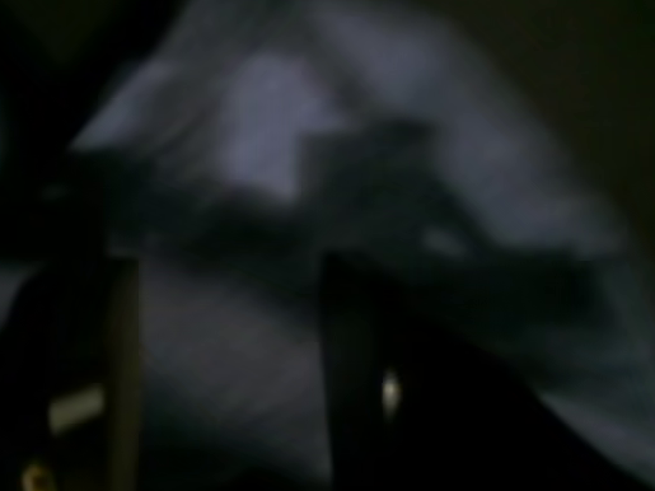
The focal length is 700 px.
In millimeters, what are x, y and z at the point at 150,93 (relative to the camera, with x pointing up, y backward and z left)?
(35, -159, 41)

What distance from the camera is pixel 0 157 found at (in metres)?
0.147

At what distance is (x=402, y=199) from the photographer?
19.5 centimetres

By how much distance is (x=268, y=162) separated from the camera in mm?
176

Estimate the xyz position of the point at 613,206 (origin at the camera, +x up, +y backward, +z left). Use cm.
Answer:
(1.1, -23.2, -8.6)

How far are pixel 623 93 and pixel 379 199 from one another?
81 mm

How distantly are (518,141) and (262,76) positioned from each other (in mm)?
78

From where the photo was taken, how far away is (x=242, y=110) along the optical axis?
0.554 ft

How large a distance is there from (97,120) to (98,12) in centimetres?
2.3

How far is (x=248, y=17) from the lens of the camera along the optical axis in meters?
0.163

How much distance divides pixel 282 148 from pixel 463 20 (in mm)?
56

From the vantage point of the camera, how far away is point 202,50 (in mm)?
161

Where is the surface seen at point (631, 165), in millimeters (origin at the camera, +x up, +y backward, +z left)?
(23, -229, -89)

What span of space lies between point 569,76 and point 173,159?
113 millimetres

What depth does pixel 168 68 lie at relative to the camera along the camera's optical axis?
0.521 feet

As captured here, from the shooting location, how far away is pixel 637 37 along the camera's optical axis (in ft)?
0.705

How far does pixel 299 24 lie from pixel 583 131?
94 millimetres

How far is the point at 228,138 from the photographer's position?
0.169m
